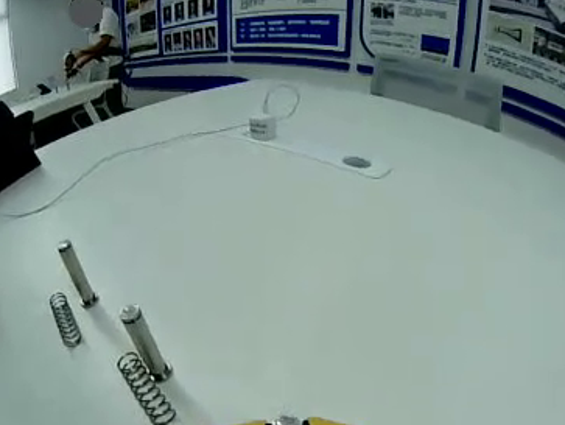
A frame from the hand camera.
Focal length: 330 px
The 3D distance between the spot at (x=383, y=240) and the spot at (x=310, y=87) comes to 85.6 cm.
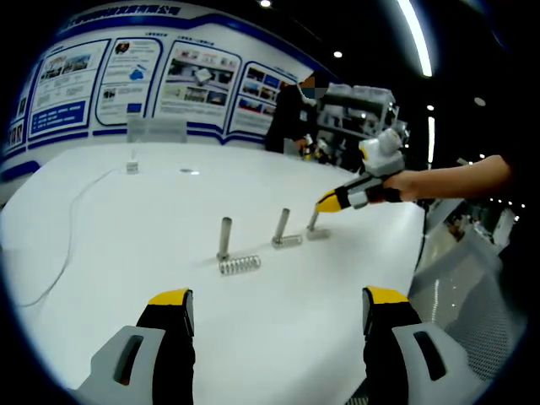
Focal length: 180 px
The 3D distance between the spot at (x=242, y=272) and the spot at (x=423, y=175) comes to 32.7 cm.
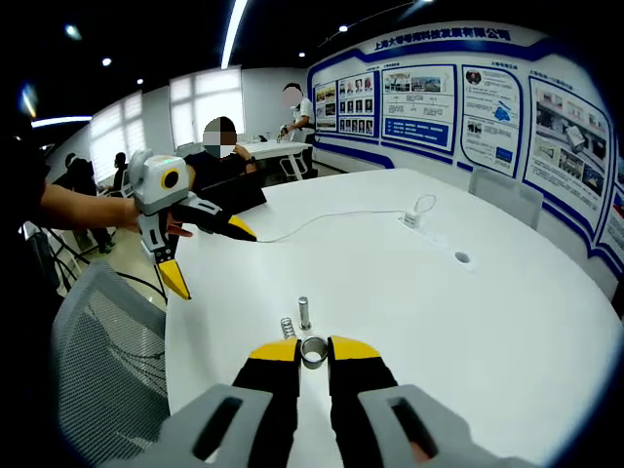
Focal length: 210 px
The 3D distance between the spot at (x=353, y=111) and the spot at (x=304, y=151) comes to 133.6 cm.
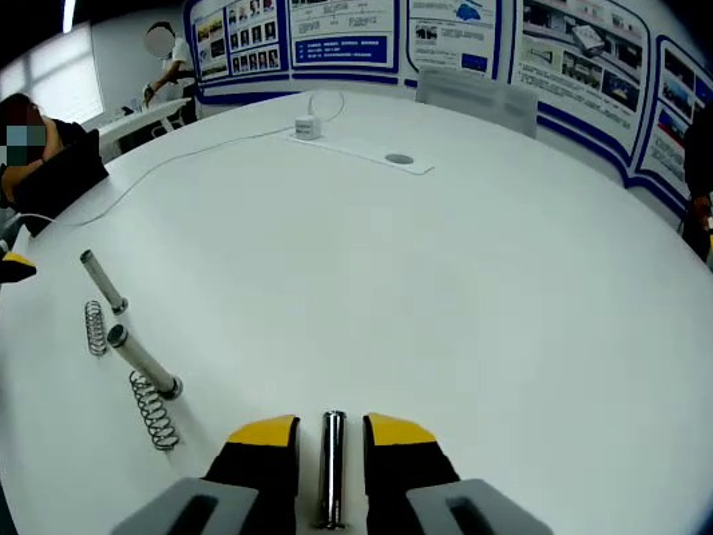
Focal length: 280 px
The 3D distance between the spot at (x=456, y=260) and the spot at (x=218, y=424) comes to 20.3 cm.
